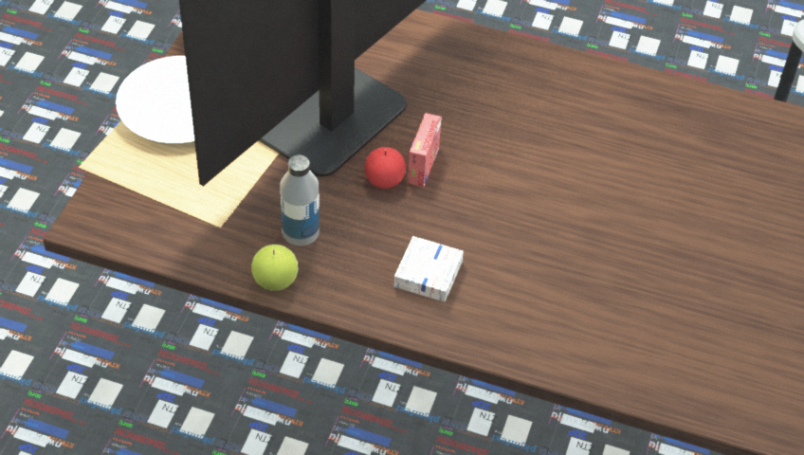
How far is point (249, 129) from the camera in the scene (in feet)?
6.897

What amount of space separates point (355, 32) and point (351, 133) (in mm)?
157

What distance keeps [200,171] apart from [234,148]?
0.069 metres

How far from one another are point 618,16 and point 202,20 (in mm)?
2018

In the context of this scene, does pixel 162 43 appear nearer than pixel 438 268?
No

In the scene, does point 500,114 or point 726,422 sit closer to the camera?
point 726,422

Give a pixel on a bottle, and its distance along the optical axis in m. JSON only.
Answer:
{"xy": [300, 203], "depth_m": 2.048}

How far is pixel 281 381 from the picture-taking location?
9.631 ft

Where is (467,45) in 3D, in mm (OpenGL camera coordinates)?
(110, 303, -2411)

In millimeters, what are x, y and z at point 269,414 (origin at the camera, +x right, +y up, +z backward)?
(-264, -374, -2883)

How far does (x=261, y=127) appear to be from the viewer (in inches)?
83.71

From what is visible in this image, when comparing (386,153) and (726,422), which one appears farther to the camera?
(386,153)

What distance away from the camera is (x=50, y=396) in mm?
2894

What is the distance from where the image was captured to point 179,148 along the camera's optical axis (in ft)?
7.336

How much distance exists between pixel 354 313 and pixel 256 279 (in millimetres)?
146

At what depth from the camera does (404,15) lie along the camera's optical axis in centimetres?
231.8

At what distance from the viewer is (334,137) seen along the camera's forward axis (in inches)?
88.49

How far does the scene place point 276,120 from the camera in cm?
215.3
